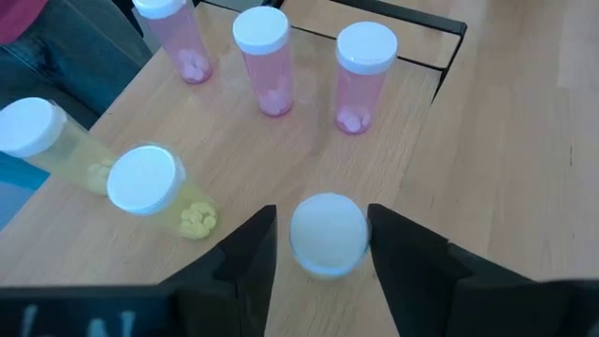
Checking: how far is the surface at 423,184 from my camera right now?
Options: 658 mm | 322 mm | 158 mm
322 mm

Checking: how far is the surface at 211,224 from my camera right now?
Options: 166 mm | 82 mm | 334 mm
166 mm

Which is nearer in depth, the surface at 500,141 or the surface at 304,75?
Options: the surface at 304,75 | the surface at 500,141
the surface at 304,75

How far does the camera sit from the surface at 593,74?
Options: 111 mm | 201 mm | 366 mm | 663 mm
366 mm

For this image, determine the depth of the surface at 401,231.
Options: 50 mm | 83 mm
83 mm

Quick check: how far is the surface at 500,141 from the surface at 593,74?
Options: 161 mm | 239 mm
161 mm

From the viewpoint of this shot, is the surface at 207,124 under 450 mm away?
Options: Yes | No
Yes

